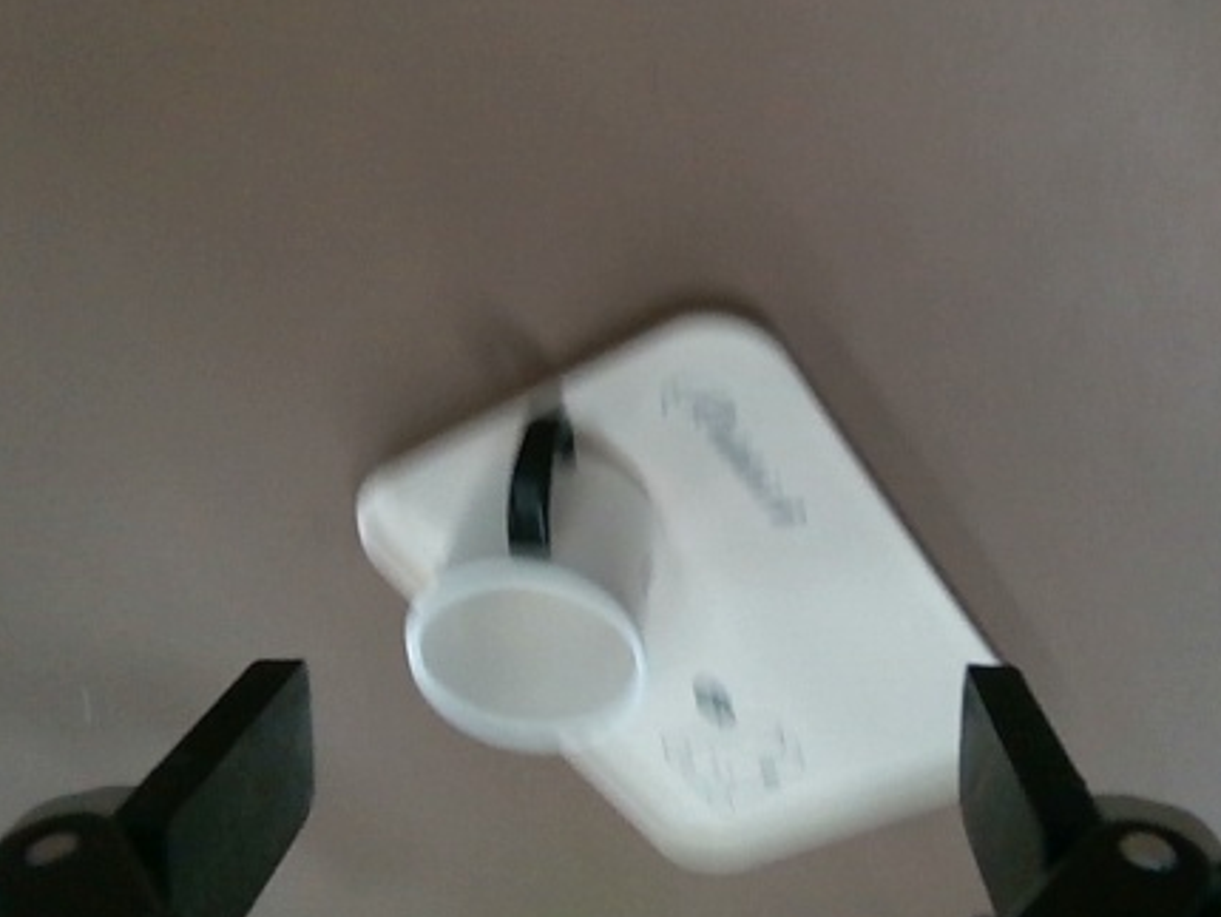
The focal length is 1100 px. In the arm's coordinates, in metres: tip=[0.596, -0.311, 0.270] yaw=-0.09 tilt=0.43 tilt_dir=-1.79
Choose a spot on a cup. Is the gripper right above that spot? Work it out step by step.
Cup: pixel (521, 637)
Going straight down, the gripper lands at: (715, 105)
Gap right in the picture ≈ -0.085 m
Gap up in the picture ≈ -0.220 m
Picture right, in the arm's axes = (cos(yaw), sin(yaw)) = (cos(-0.09), sin(-0.09)) = (0.996, -0.090)
Picture up, in the arm's axes = (-sin(yaw), cos(yaw)) = (0.090, 0.996)
Move = gap right × picture right + gap up × picture up = -0.085 × (0.996, -0.090) + (-0.220) × (0.090, 0.996) = (-0.104, -0.211) m
Goal = tip + move = (0.596, -0.311) + (-0.104, -0.211) = (0.492, -0.522) m
Distance to move = √((-0.104)² + (-0.211)²) = 0.235 m
Lined up (within 0.02 m)? 0.235 ≥ 0.02, so no
